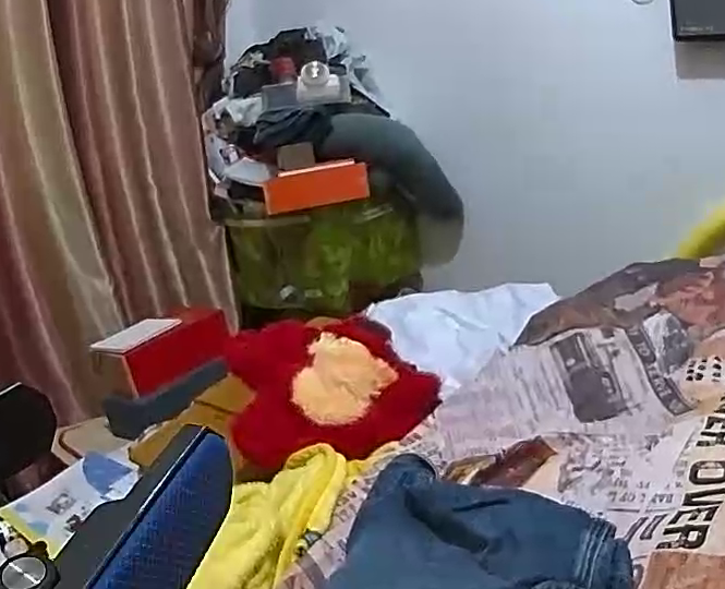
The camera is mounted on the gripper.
1. camera to the spot at pixel 585,160 distance pls
approx. 5.8 ft
2. Tell me which of the spot at pixel 539,73 and the spot at pixel 193,143 is more distant from the lens.
the spot at pixel 193,143
3. Between the spot at pixel 14,304 and the spot at pixel 591,131, how far is it?
approx. 5.4 ft
4. what depth is the spot at pixel 591,131 at
approx. 5.6 ft
5. Distance of the spot at pixel 585,160 relative to the spot at pixel 193,143?
approx. 3.9 ft
6. Distance of the spot at pixel 215,371 from the lens?
approx. 4.6 ft
